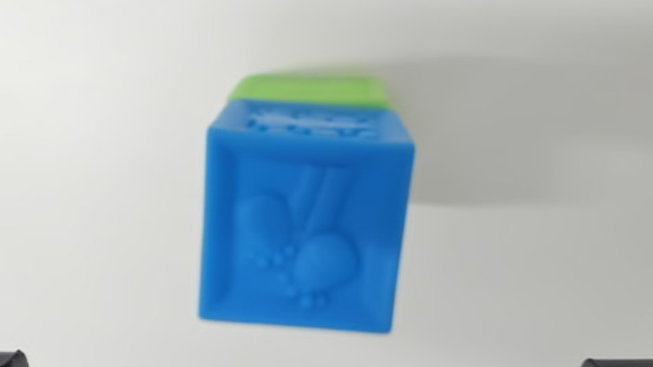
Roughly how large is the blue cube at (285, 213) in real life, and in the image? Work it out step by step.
Real size ≈ 5.2 cm
Endpoints: (206, 207), (404, 222)
Apparent size = √((404 − 206)² + (222 − 207)²) = 199 px
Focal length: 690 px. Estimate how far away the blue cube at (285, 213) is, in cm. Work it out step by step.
Distance from the camera = focal length × real size ÷ apparent size = 690 × 5.2 ÷ 199 = 18.0 cm
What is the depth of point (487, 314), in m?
0.299
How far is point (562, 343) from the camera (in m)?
0.303
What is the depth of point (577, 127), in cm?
27.5
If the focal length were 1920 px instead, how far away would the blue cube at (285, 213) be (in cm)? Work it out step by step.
Distance from the camera = focal length × real size ÷ apparent size = 1920 × 5.2 ÷ 199 = 50.2 cm
